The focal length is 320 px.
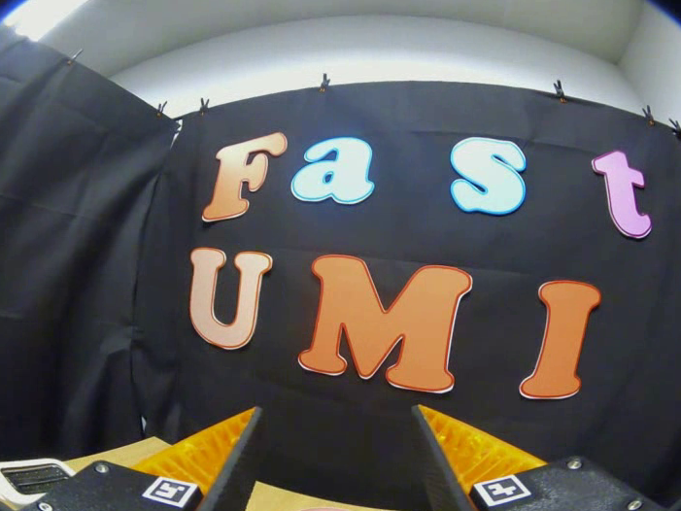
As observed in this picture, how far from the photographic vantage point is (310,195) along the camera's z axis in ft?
2.89

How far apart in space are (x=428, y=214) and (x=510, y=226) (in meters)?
0.20

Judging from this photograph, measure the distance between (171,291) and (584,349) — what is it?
120.5 centimetres

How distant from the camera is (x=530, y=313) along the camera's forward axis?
0.59m

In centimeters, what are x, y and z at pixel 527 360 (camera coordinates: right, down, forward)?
(40.2, 24.9, 56.0)

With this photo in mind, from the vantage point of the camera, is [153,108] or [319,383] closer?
[319,383]

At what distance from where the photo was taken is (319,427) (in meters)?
0.67

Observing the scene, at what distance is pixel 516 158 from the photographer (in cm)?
71.4

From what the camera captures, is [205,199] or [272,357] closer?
[272,357]

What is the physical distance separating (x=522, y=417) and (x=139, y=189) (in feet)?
4.89

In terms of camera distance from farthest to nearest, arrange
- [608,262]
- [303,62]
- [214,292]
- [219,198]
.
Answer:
[303,62] → [219,198] → [214,292] → [608,262]

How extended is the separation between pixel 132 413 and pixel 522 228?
4.562 ft

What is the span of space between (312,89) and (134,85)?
56.23 inches

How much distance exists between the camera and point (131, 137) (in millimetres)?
1035

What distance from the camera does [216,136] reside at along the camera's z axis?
46.53 inches

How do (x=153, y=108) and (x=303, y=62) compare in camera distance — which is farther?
(x=303, y=62)

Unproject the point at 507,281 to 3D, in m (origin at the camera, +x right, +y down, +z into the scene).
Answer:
(0.365, 0.058, 0.628)

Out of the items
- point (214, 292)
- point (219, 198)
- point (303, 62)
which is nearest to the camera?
point (214, 292)

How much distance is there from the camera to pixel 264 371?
2.492 feet

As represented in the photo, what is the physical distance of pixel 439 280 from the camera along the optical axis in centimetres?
67.4

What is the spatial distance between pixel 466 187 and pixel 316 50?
1309 mm

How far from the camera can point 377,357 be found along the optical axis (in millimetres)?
663

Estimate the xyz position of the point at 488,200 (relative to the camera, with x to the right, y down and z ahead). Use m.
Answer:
(0.354, -0.158, 0.702)
